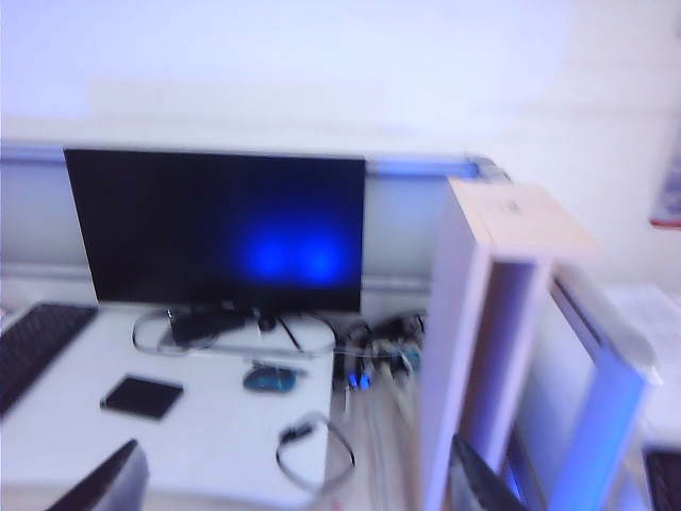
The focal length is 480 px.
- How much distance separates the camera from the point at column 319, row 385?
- That's 0.907 meters.
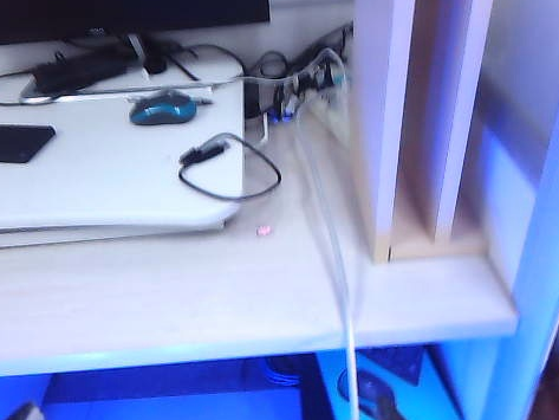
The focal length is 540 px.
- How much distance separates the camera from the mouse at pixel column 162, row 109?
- That's 0.742 meters.
